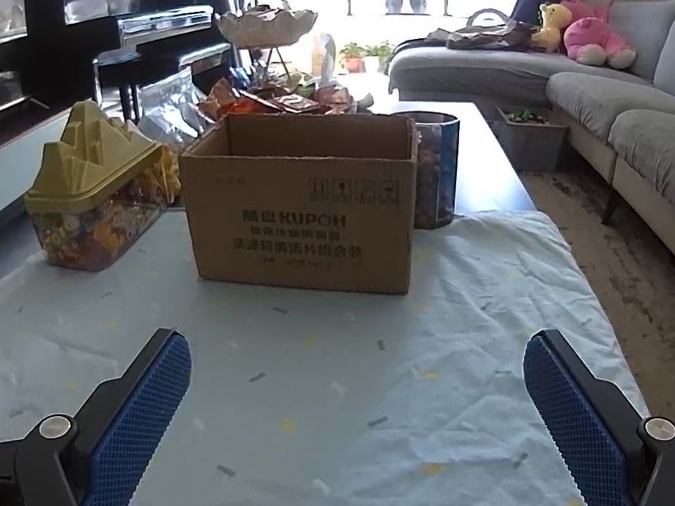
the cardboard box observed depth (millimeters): 421
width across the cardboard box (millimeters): 228
